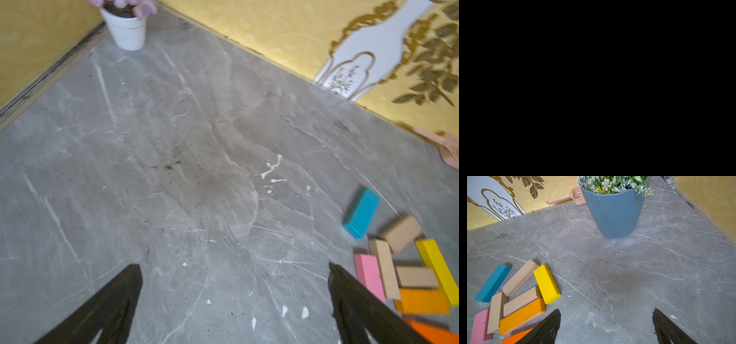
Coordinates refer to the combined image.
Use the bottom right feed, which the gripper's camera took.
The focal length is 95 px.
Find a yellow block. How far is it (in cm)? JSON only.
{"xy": [546, 283], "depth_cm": 22.1}
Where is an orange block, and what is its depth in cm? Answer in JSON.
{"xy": [522, 316], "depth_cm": 20.0}
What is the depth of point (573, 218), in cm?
33.9
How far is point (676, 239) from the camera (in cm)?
24.4
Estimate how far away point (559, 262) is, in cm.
26.2
